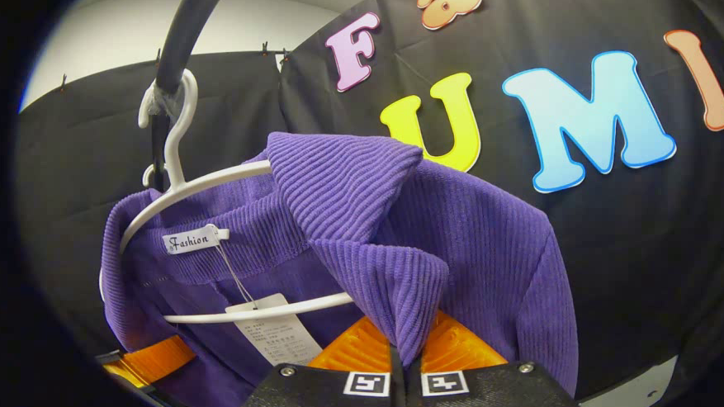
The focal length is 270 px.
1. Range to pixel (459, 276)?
around 146 mm
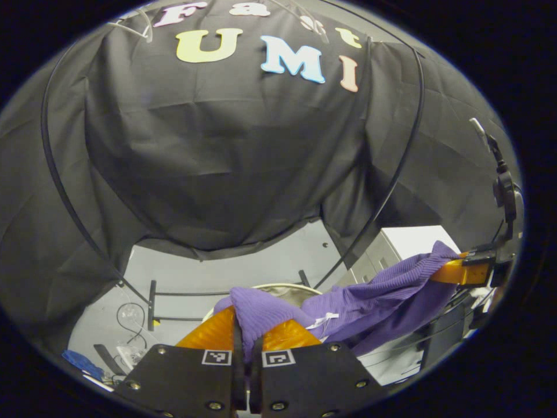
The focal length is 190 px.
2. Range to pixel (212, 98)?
around 609 mm
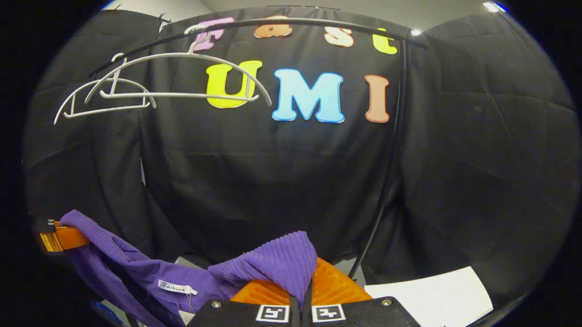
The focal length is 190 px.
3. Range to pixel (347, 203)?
around 1060 mm
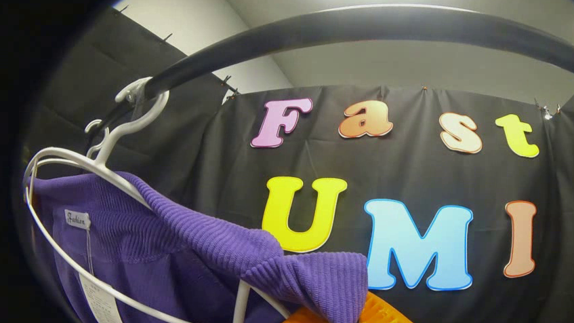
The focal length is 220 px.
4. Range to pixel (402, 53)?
around 1699 mm
